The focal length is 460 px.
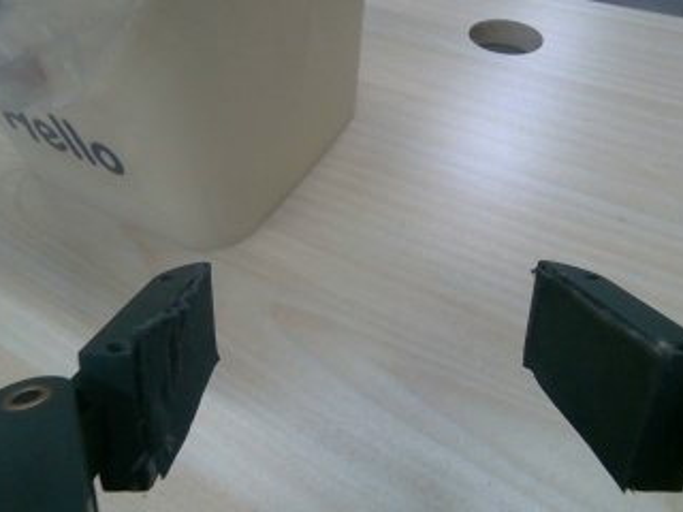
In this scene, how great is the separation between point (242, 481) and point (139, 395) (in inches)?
3.90

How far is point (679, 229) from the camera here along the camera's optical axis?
0.706ft

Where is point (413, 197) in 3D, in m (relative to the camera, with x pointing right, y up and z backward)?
(0.034, 0.028, -0.226)

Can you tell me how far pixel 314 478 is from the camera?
0.15m

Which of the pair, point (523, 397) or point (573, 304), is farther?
point (523, 397)

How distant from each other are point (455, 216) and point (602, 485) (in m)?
0.12

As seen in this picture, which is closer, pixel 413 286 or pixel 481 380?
pixel 481 380

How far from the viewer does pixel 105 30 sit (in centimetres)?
11.7

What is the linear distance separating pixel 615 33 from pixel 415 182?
21.7 centimetres

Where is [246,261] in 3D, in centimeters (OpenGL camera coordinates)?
(-4.2, -0.2, -20.1)

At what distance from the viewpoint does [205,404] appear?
0.16 metres

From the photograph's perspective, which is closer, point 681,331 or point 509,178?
point 681,331

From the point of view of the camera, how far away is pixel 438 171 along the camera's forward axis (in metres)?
0.24

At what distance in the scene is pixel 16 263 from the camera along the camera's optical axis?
7.88 inches

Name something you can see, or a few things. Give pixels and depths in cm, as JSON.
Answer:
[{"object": "bin", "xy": [229, 118], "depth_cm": 16.2}]

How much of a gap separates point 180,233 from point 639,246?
0.662 feet

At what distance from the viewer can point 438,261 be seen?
20.2 cm

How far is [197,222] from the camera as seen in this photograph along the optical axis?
0.621 ft
